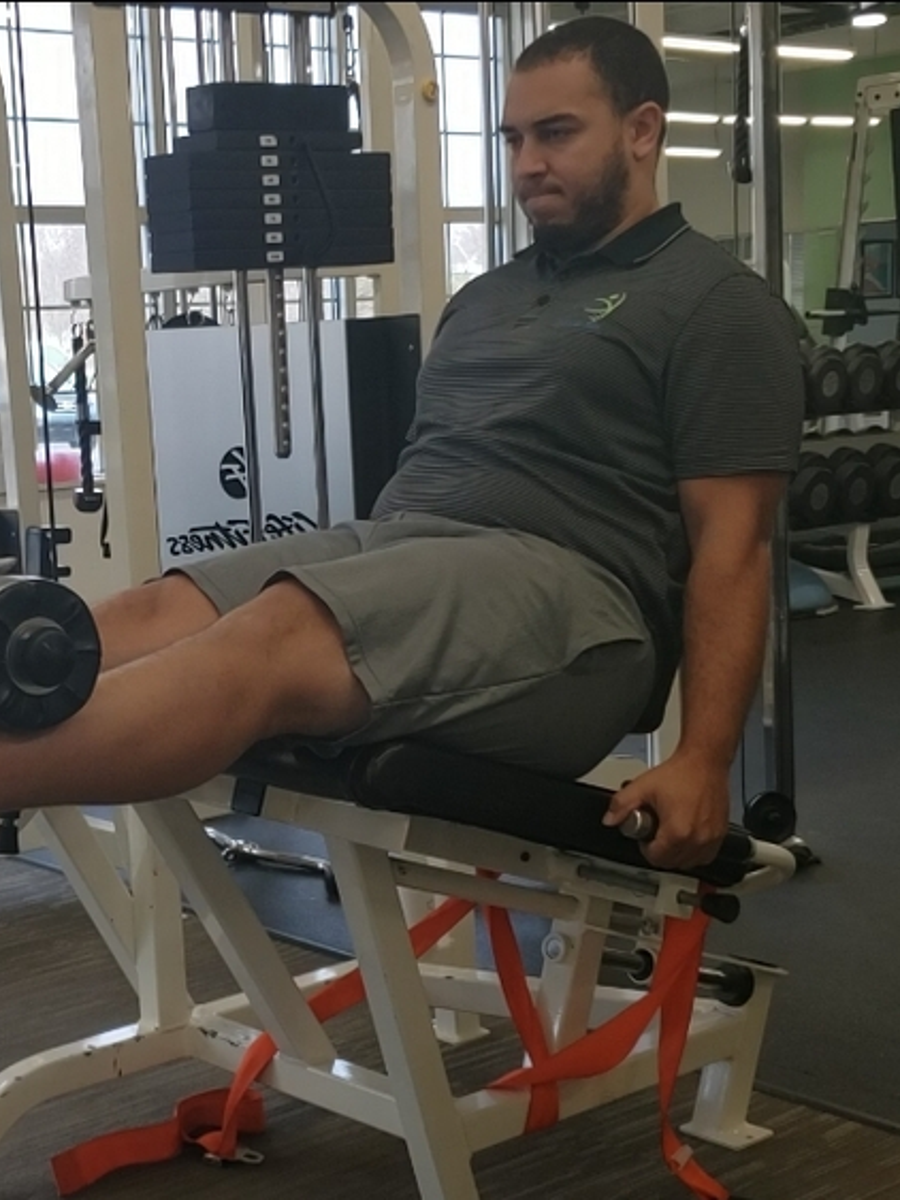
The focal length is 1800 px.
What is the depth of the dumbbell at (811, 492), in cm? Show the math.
Opposite edges: (814, 454), (814, 528)
True span ≈ 22.8 cm
Span in the image = 528 − 454 = 74 px
Distance from the camera = focal length × true span / span in the image = 1800 × 22.8 / 74 = 554.6 cm
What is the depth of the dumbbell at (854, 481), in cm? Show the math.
Opposite edges: (850, 448), (857, 522)
True span ≈ 23.2 cm
Span in the image = √((857 − 850)² + (522 − 448)²) = 74 px
Distance from the camera = focal length × true span / span in the image = 1800 × 23.2 / 74 = 564.3 cm
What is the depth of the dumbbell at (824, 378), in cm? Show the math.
Opposite edges: (825, 346), (825, 417)
True span ≈ 22.2 cm
Span in the image = 417 − 346 = 71 px
Distance from the camera = focal length × true span / span in the image = 1800 × 22.2 / 71 = 562.8 cm
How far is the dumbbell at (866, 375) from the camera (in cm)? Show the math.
Opposite edges: (864, 346), (866, 413)
True span ≈ 21.4 cm
Span in the image = √((866 − 864)² + (413 − 346)²) = 67 px
Distance from the camera = focal length × true span / span in the image = 1800 × 21.4 / 67 = 574.9 cm
